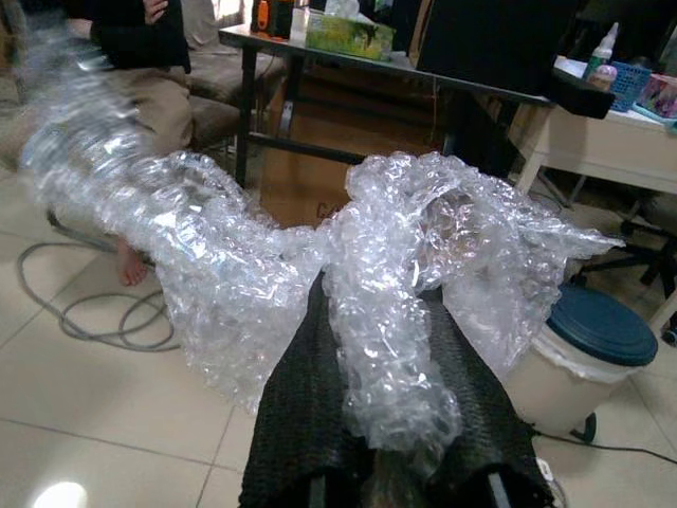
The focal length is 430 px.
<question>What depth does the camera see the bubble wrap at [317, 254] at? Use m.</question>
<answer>0.116 m.</answer>
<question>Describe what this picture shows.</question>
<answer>A black gripper holds a long, crumpled piece of clear bubble wrap above a tiled floor, with tables, a lidded bin, a coiled cable and a partly visible seated person in the background.</answer>
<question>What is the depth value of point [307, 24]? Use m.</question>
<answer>0.884 m.</answer>
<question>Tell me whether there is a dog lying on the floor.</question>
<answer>No, there isn't.</answer>
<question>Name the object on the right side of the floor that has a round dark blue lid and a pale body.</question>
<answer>A trash bin</answer>
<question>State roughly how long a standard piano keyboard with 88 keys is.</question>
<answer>A standard 88-key piano keyboard is about 1.2 metres long.</answer>
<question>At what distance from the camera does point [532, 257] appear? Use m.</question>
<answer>0.117 m.</answer>
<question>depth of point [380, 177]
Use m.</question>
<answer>0.100 m.</answer>
